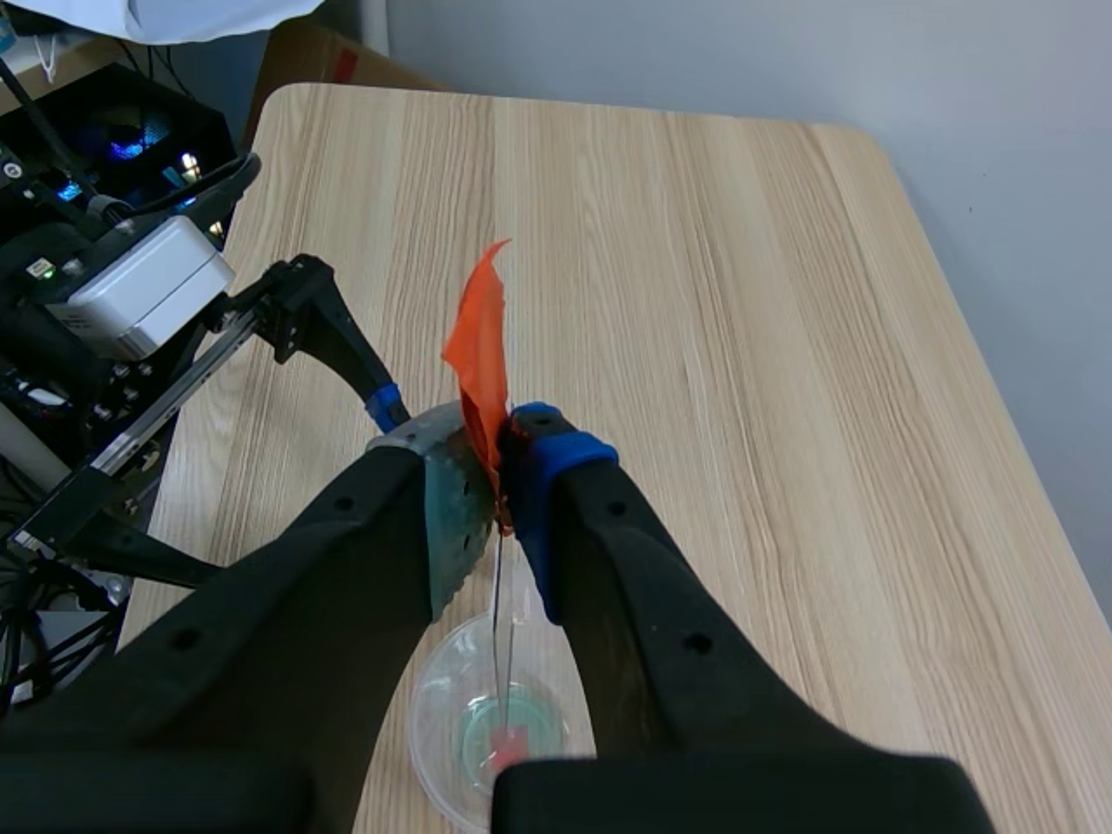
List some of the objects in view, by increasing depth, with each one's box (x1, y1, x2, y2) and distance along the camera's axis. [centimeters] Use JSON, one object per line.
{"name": "clear plastic cup", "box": [408, 575, 594, 834], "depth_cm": 35.3}
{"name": "cardboard box", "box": [0, 35, 122, 115], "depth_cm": 60.1}
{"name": "cardboard box", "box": [243, 17, 447, 146], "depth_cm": 88.3}

